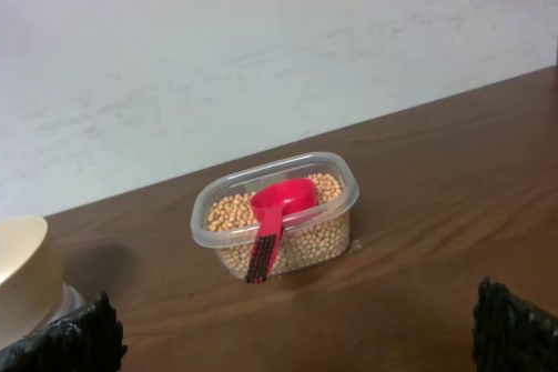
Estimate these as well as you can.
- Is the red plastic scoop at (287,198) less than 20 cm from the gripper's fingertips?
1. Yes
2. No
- 2
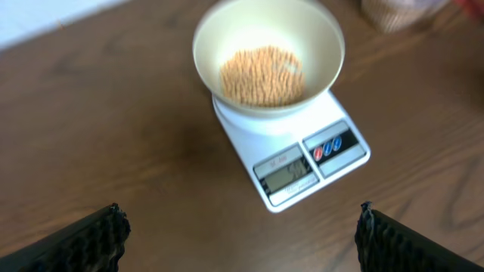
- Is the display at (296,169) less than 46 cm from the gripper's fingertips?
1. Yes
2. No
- 1
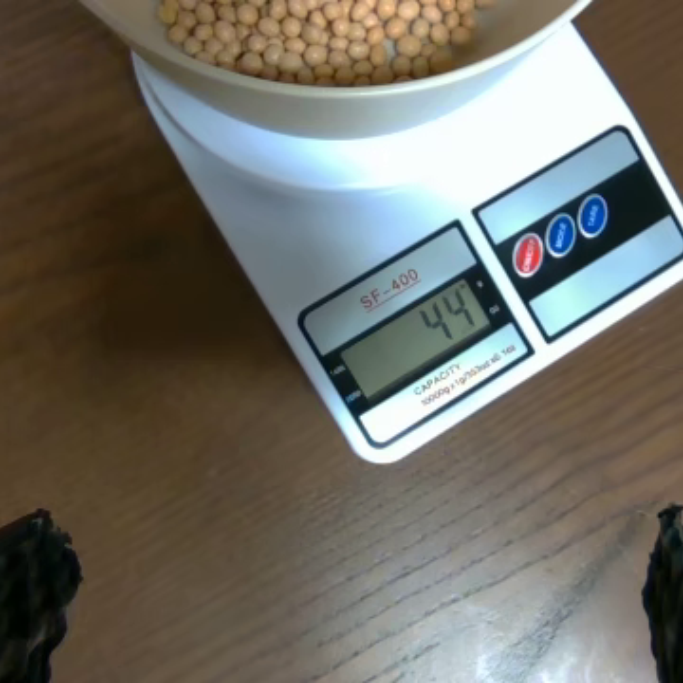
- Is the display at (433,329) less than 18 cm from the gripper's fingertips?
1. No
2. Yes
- 2
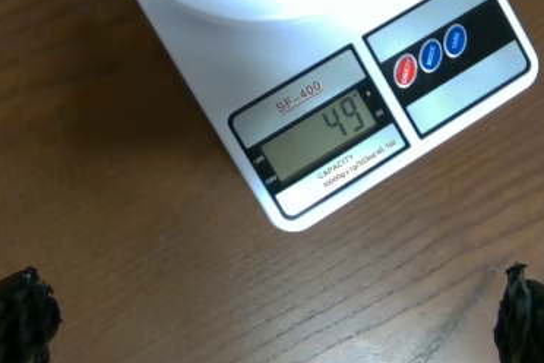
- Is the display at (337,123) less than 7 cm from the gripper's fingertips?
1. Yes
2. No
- 2
